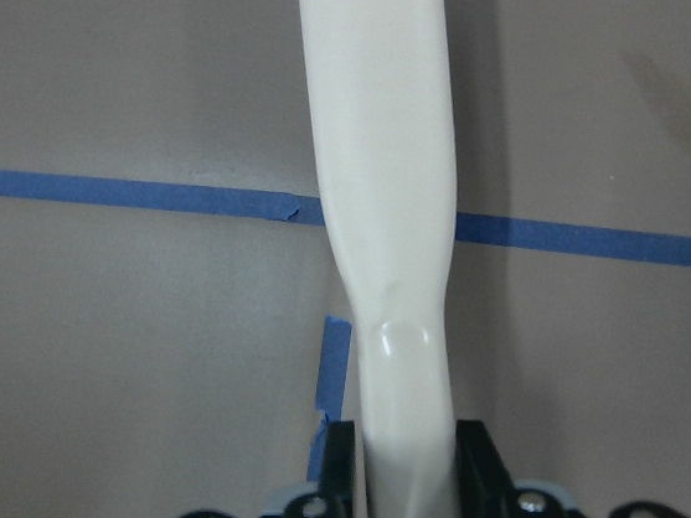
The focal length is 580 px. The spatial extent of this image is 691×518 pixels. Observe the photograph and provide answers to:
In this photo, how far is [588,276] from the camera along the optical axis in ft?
0.623

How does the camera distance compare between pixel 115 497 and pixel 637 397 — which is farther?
pixel 115 497

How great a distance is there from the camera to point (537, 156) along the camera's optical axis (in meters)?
0.192

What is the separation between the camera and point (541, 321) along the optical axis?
19.2cm

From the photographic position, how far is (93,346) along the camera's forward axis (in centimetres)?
21.4

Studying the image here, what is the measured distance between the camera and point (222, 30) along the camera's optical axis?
20.7cm

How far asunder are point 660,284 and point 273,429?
13.9 centimetres

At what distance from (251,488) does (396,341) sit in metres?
0.100

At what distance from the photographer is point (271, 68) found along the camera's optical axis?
0.671 feet

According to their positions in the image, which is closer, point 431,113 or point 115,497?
point 431,113

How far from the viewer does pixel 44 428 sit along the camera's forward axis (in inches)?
8.51

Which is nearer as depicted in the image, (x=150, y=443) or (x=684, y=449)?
(x=684, y=449)

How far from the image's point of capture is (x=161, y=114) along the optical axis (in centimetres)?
21.0

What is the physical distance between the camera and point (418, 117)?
142mm

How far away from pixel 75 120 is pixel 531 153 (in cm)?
16.5

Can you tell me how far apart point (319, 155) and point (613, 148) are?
4.09 inches

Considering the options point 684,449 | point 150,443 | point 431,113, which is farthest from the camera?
point 150,443

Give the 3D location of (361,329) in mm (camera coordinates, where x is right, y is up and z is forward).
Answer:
(4, -17, 142)

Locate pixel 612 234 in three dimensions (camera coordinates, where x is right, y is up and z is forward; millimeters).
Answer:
(88, 8, 189)

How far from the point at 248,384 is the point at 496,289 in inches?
3.64

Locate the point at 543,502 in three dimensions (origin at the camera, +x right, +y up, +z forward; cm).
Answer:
(3.9, -4.8, 11.2)

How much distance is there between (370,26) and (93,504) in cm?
19.0

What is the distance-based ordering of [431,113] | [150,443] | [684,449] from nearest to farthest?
[431,113] < [684,449] < [150,443]
